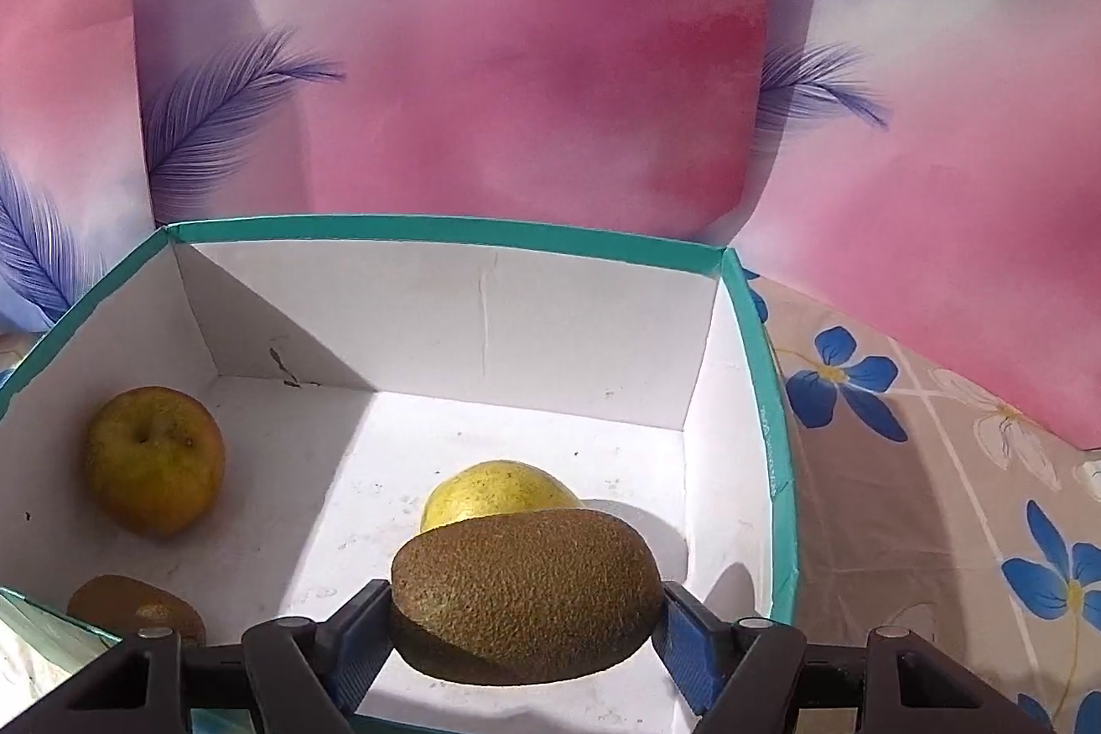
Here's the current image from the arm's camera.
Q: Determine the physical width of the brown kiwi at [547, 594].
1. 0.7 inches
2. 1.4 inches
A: 2
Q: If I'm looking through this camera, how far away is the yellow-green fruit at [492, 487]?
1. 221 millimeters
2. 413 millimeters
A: 1
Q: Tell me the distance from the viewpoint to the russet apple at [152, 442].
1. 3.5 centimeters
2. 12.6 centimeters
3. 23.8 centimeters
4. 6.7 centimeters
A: 3
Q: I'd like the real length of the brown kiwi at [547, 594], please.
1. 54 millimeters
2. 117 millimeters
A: 1
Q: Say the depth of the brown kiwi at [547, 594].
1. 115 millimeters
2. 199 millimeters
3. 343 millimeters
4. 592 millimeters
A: 1
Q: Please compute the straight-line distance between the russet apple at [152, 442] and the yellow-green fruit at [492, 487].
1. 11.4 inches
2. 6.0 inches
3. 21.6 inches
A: 2
